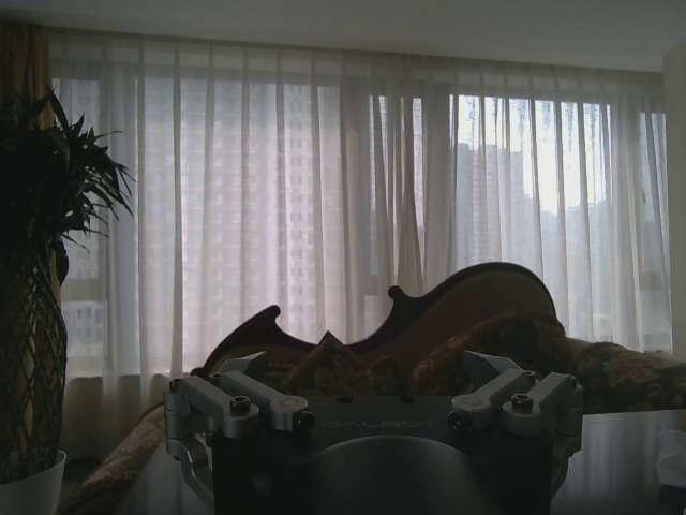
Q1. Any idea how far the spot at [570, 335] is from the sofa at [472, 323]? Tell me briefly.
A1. About 3.9 feet.

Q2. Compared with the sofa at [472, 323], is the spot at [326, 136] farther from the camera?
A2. Yep.

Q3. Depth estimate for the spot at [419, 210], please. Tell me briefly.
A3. Around 8.5 feet.

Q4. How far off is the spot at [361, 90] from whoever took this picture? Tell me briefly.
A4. Estimated at 8.4 feet.

